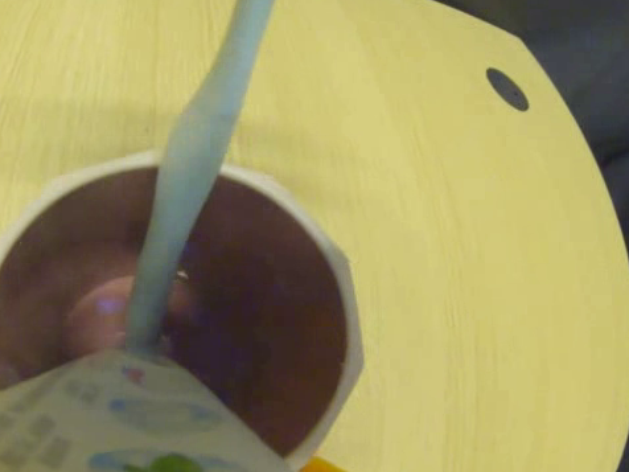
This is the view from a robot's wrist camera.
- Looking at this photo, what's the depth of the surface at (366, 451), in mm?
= 187
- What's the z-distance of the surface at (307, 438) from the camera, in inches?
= 3
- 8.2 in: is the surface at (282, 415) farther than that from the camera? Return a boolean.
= False
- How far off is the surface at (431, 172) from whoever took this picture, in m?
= 0.26
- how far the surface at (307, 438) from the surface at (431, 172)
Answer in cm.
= 22
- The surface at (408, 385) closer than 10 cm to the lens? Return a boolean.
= False
